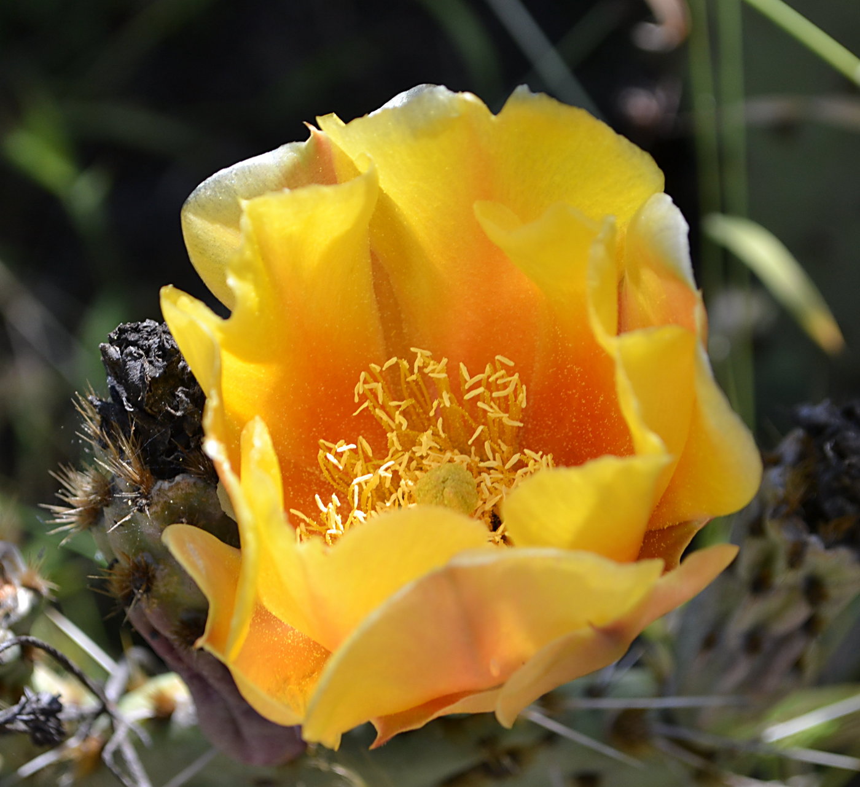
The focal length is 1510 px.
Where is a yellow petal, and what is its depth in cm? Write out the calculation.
Pixel: (469, 631)
Opposite edges: (309, 706), (660, 561)
Size in pixels = √((660 − 309)² + (706 − 561)²) = 380 px
Physical size ≈ 3.5 cm
Depth = focal length × physical size ÷ size in pixels = 1510 × 3.5 ÷ 380 = 13.9 cm
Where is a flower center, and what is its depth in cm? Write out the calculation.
Pixel: (429, 445)
Opposite edges: (292, 510), (524, 404)
Size in pixels = √((524 − 292)² + (510 − 404)²) = 255 px
Physical size ≈ 3.2 cm
Depth = focal length × physical size ÷ size in pixels = 1510 × 3.2 ÷ 255 = 18.9 cm
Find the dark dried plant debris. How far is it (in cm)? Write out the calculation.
Pixel: (152, 399)
Opposite edges: (125, 324), (180, 471)
Size in pixels = √((180 − 125)² + (471 − 324)²) = 157 px
Physical size ≈ 1.7 cm
Depth = focal length × physical size ÷ size in pixels = 1510 × 1.7 ÷ 157 = 16.4 cm
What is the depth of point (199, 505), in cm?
16.1
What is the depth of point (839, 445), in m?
0.17
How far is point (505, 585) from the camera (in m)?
0.14
